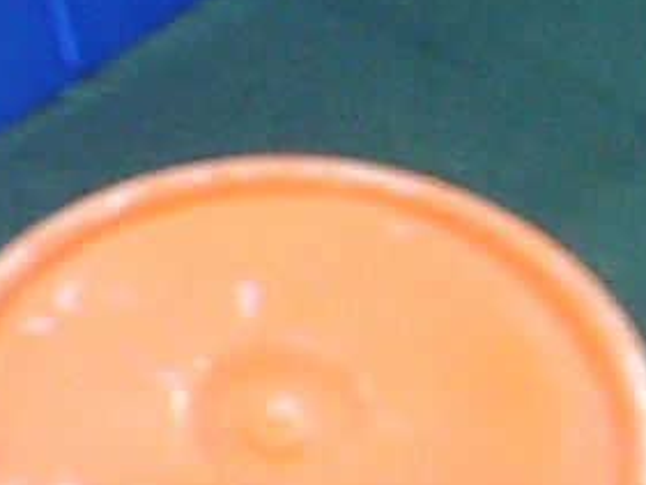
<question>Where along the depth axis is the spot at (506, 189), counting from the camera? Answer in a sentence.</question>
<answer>From the look of it, the spot at (506, 189) is 466 mm from the camera.</answer>
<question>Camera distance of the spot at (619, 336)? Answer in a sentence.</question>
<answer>The spot at (619, 336) appears at a camera distance of 84 mm.</answer>
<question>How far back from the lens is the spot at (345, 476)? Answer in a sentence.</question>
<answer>In camera coordinates, the spot at (345, 476) has a depth of 75 mm.</answer>
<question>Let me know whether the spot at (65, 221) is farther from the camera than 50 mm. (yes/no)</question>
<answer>yes</answer>
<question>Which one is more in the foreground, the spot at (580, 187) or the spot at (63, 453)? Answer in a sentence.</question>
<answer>In the depth comparison of the spot at (580, 187) and the spot at (63, 453), the closer one is the spot at (63, 453).</answer>
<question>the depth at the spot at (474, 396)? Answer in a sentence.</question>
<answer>Along the camera's viewing axis, the spot at (474, 396) is 80 mm out.</answer>
